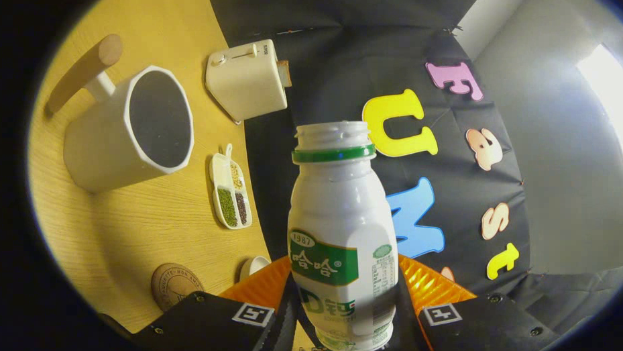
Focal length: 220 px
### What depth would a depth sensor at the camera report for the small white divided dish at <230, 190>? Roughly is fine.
about 18 inches

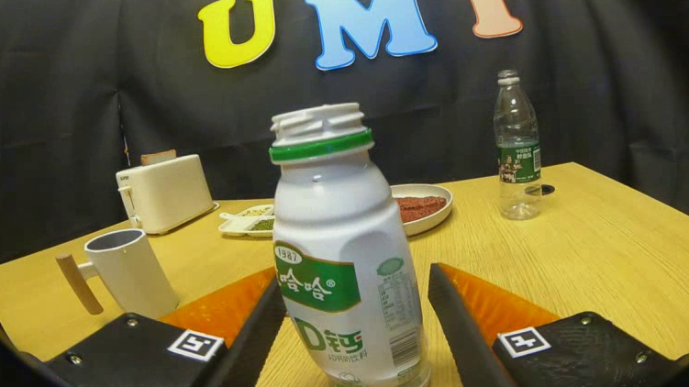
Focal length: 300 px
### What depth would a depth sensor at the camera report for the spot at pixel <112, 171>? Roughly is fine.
about 42 inches

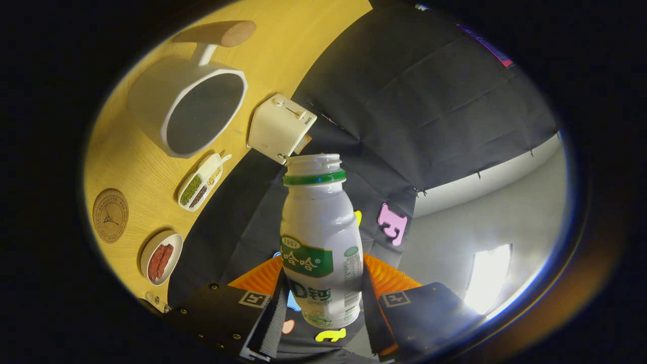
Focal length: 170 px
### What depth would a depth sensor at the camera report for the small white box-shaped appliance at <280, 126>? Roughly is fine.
about 18 inches

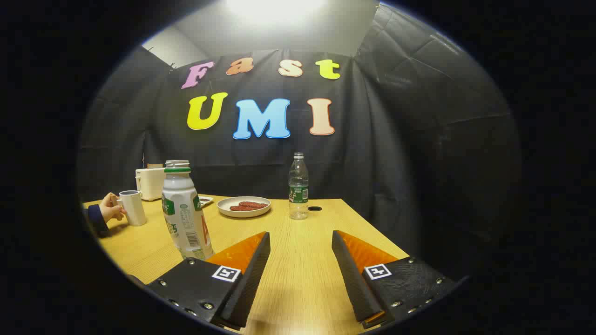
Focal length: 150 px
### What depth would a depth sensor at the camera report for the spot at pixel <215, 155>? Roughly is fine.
about 34 inches

